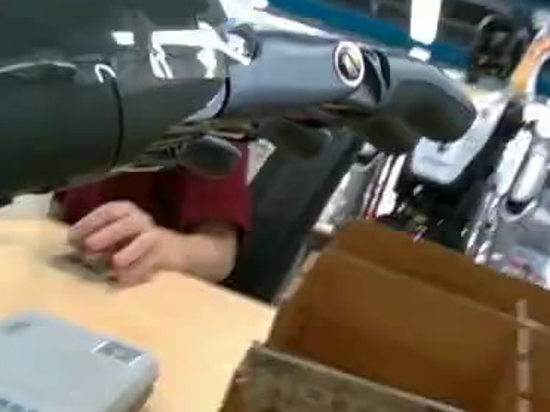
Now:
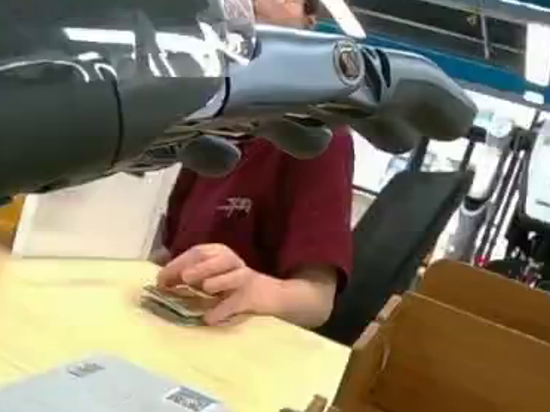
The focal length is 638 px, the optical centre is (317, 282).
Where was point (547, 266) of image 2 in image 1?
[432, 219]
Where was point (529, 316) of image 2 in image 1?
[427, 269]
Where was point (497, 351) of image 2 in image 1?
[401, 300]
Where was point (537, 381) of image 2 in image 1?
[434, 324]
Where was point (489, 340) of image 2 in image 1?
[395, 290]
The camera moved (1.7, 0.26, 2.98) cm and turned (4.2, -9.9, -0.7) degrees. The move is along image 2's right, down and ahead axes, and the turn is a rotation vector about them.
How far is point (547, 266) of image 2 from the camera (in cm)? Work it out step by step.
Same point in image 1: (432, 219)
Lens distortion: small
With the camera's turn undone = (432, 219) rotated by (-4.2, 9.9, 0.7) degrees = (550, 266)
Disparity in x = 550 − 547 = 3 px, too small to triangulate
Estimated depth ≈ 206.9 cm
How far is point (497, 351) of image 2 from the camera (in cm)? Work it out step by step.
Same point in image 1: (401, 300)
Lens distortion: small
With the camera's turn undone = (401, 300) rotated by (-4.2, 9.9, 0.7) degrees = (517, 350)
Disparity in x = 517 − 497 = 20 px
Pixels from centre = 517 − 317 = 200 px
Depth = (focal length × move right − pixels from centre × move ahead) ÷ disparity = (638 × 1.7 − 200 × 2.98) ÷ 20 = (1084.6 − 596) ÷ 20 = 488.6 ÷ 20 = 24.4 cm
